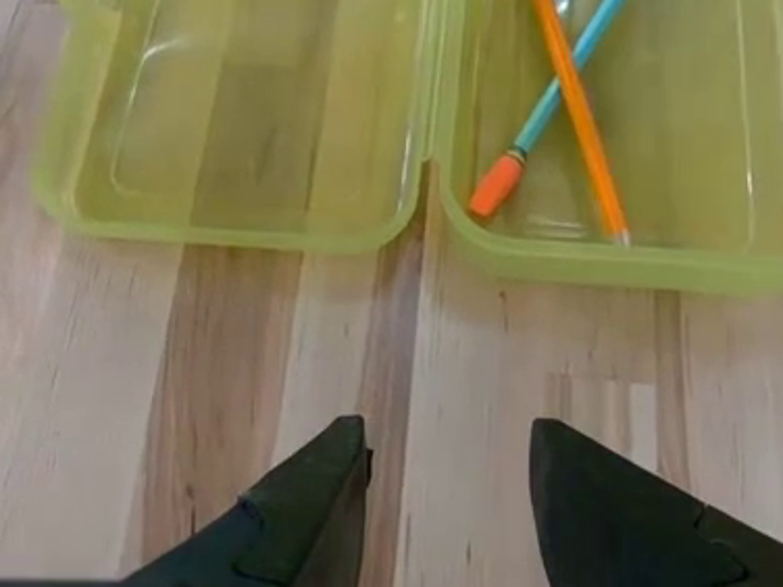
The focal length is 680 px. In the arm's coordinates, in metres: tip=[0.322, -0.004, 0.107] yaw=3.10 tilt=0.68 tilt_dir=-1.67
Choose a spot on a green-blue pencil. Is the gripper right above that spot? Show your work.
Green-blue pencil: pixel (604, 13)
Where the gripper would land: (414, 512)
Error right in the picture ≈ 0.080 m
Error up in the picture ≈ 0.198 m
Picture right, in the arm's axes = (cos(yaw), sin(yaw)) = (cos(3.10), sin(3.10)) = (-0.999, 0.042)
Picture up, in the arm's axes = (-sin(yaw), cos(yaw)) = (-0.042, -0.999)
Move = error right · picture right + error up · picture up = 0.080 · (-0.999, 0.042) + 0.198 · (-0.042, -0.999) = (-0.088, -0.194) m
New position = tip + move = (0.322, -0.004) + (-0.088, -0.194) = (0.234, -0.198) m
Distance to move = √((-0.088)² + (-0.194)²) = 0.213 m
Lined up (within 0.02 m)? 0.213 ≥ 0.02, so no
